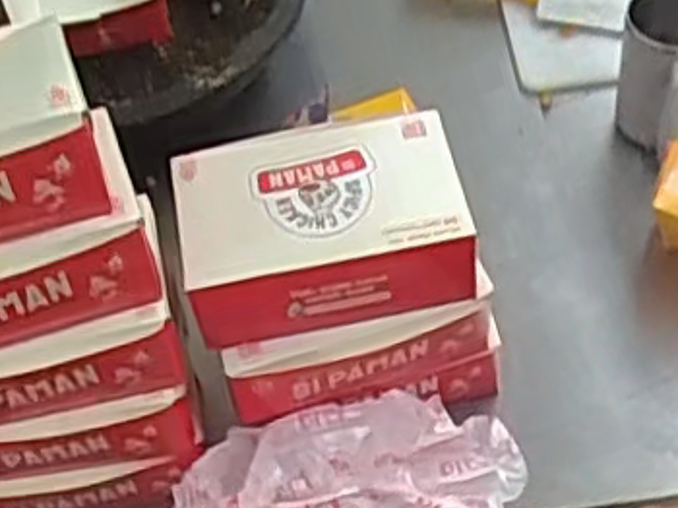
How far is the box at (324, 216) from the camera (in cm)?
71.5
